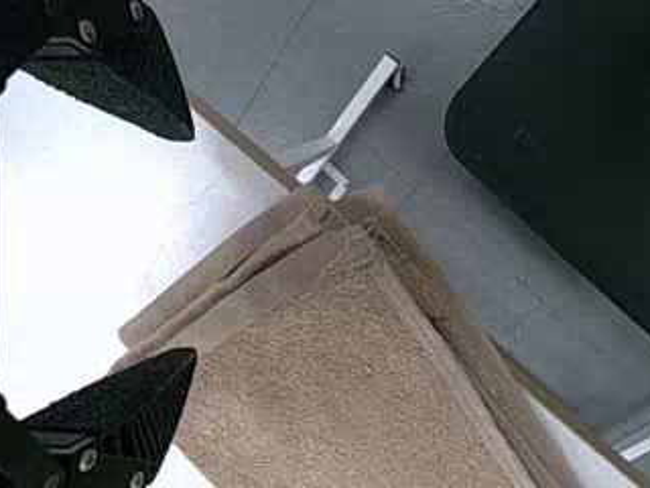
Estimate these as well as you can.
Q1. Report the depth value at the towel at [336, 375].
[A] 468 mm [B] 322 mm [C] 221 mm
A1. C

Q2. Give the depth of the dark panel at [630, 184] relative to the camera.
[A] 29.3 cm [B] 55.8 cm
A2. B

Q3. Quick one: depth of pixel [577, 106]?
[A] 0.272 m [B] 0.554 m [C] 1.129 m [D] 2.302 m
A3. B

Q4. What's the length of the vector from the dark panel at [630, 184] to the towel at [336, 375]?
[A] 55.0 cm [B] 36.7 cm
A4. A

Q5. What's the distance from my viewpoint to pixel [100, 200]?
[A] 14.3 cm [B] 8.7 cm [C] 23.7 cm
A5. C

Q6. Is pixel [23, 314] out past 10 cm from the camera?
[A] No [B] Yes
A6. B

